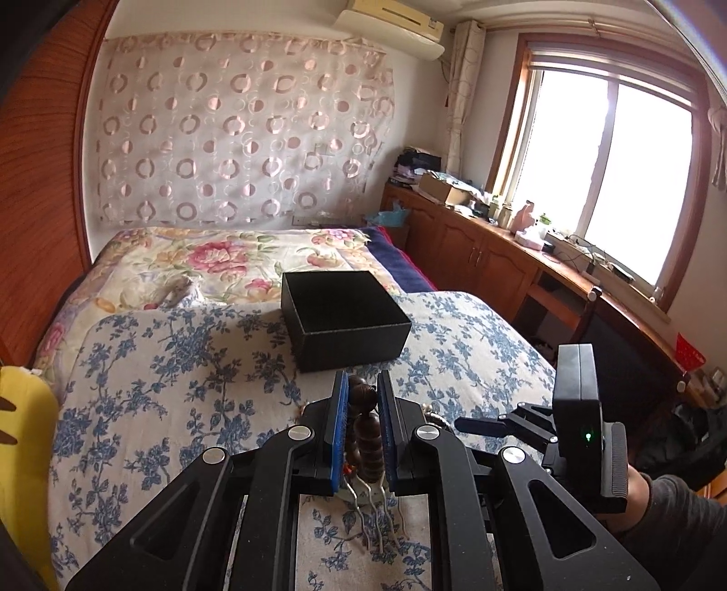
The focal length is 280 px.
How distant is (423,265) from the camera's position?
194.0 centimetres

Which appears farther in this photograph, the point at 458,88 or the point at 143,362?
the point at 458,88

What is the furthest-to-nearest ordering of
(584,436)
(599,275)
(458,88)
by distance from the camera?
(458,88)
(599,275)
(584,436)

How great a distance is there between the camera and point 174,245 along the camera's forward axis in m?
1.03

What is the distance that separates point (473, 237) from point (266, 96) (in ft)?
5.49

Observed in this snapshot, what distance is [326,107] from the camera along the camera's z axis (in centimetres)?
163.2

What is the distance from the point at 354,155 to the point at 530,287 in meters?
1.59

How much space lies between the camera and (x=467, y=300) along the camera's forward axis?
1.710 ft

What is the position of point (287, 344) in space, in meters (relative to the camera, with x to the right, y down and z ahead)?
(-0.090, 0.042, 0.326)

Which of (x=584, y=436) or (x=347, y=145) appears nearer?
(x=584, y=436)

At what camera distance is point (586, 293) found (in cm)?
94.0

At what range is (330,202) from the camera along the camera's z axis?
2.10 metres

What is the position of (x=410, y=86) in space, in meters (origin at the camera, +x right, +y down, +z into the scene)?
(0.396, -1.843, 1.748)

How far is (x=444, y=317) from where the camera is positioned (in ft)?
1.49

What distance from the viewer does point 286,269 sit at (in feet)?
3.56

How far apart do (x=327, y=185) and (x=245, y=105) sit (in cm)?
91.3

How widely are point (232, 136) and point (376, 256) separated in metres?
1.34
